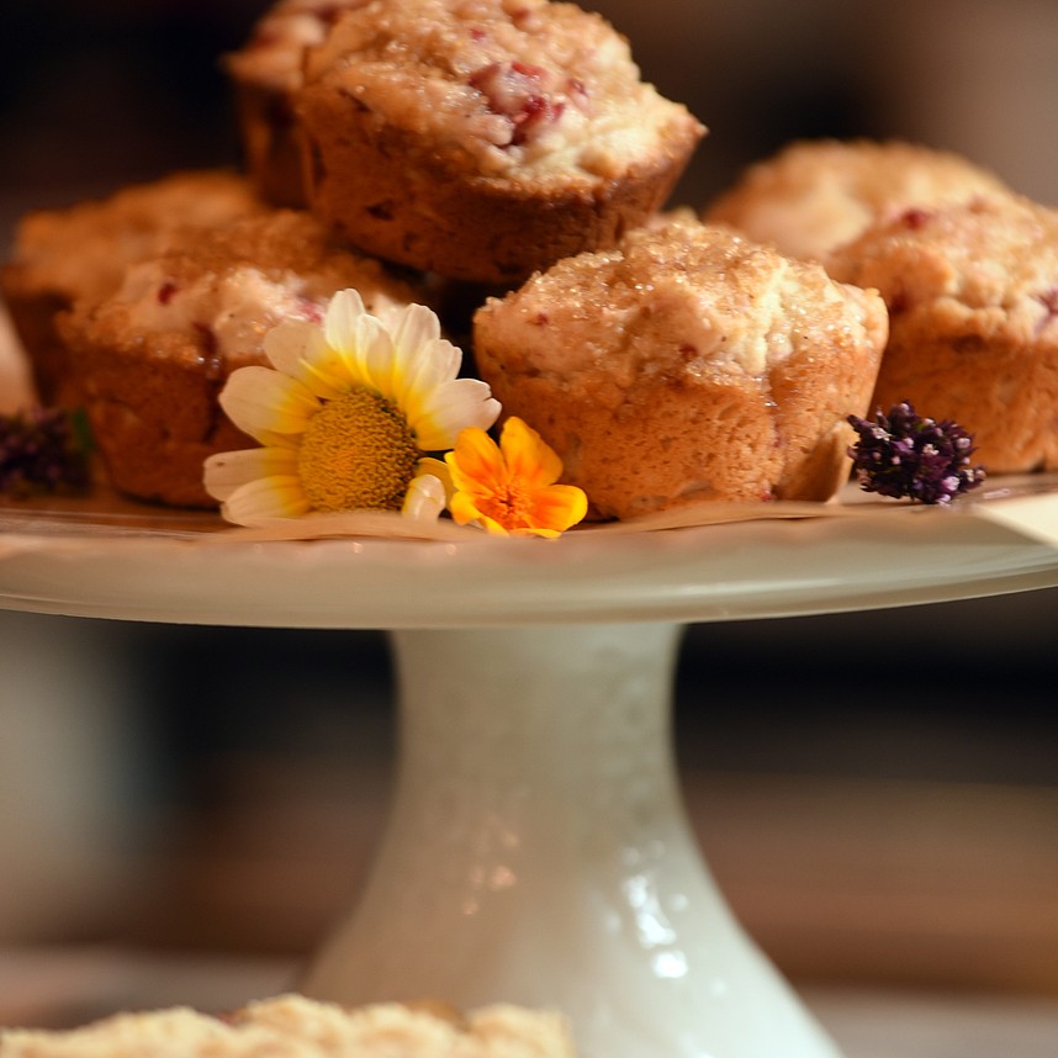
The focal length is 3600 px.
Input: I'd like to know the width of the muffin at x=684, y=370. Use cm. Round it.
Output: 7 centimetres
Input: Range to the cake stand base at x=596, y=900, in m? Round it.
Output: 0.68 metres
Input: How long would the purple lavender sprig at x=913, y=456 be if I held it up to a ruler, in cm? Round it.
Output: 2 centimetres
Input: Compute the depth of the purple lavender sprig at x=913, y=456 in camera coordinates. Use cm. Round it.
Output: 60 centimetres
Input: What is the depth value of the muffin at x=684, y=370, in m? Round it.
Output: 0.61 metres
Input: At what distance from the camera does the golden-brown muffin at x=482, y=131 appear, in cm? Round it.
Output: 64 centimetres
